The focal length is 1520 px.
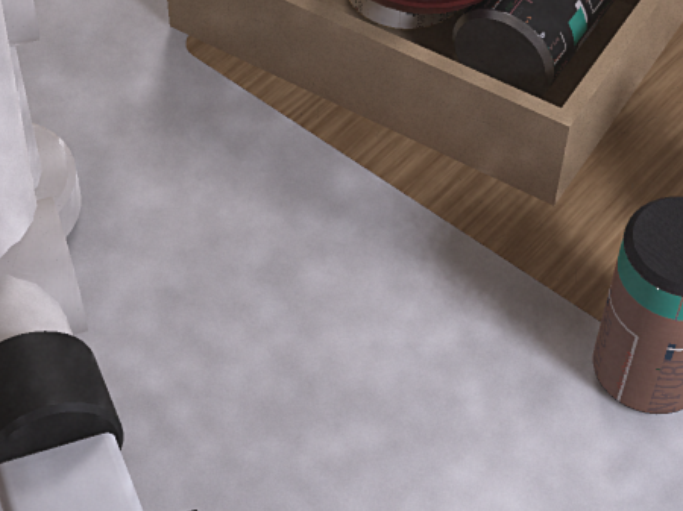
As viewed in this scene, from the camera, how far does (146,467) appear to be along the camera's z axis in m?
0.847

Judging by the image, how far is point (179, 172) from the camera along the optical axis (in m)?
0.976

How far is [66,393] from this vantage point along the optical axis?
0.707 m

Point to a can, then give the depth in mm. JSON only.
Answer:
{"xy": [542, 9], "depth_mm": 965}

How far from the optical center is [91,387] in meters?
0.721

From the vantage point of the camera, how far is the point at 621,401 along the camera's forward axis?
2.855ft

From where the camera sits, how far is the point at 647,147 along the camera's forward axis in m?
0.994

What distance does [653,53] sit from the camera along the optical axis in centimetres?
102.4
